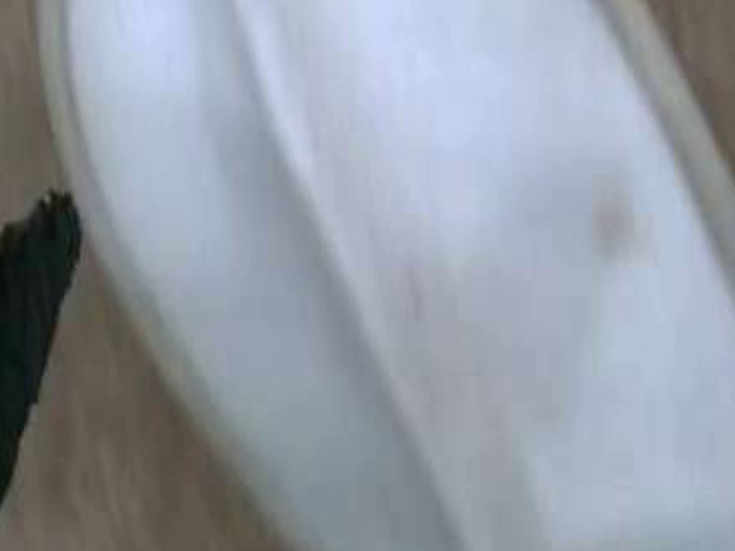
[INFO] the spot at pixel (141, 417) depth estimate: 7.9 in
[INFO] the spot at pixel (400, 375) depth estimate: 7.0 in
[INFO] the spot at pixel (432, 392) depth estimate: 7.0 in
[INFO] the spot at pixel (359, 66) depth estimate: 6.3 in
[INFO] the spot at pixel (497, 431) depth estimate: 7.0 in
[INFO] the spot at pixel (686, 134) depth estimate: 6.1 in
